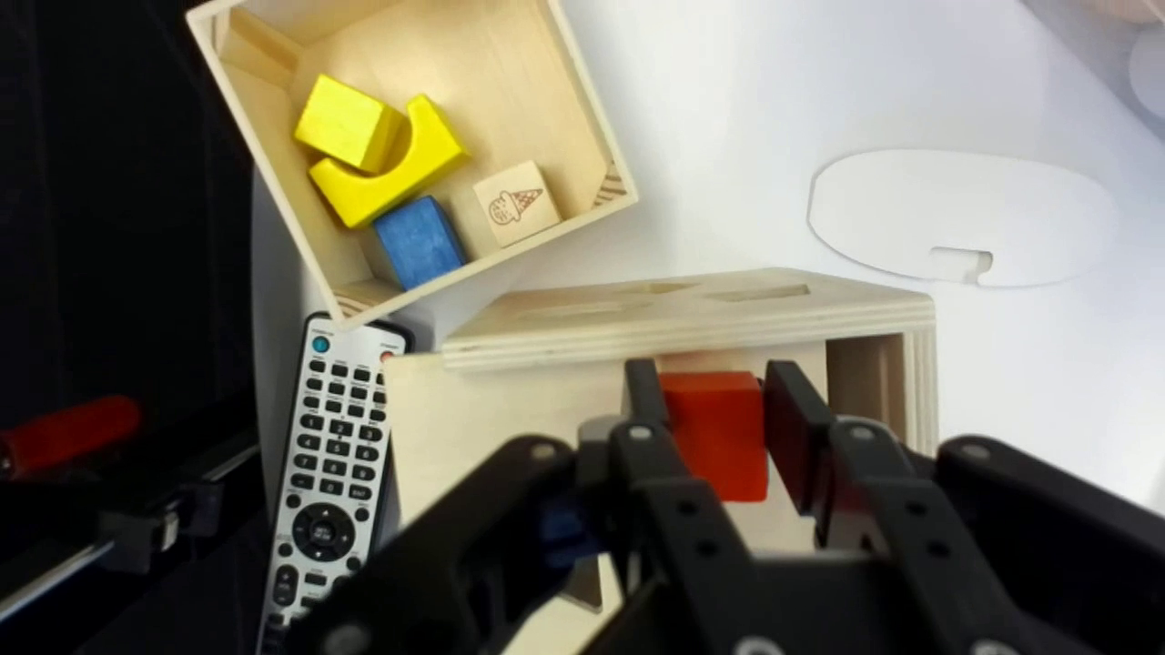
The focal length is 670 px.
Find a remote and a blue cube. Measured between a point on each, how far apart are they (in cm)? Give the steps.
Remote: pixel (333, 478), depth ≈ 31.6 cm
Blue cube: pixel (419, 239), depth ≈ 30.4 cm
Offset across the image ≈ 12.0 cm
Depth offset = 31.6 - 30.4 = 1.2 cm
Straight-line distance = √(offset across the image² + depth offset²) = √(12.0² + 1.2²) = 12.1 cm
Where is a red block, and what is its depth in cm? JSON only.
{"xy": [714, 398], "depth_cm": 16.1}
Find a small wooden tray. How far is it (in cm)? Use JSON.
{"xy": [483, 53], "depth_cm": 30.4}
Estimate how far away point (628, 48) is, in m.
0.303
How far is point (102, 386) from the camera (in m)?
1.131
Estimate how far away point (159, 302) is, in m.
1.108
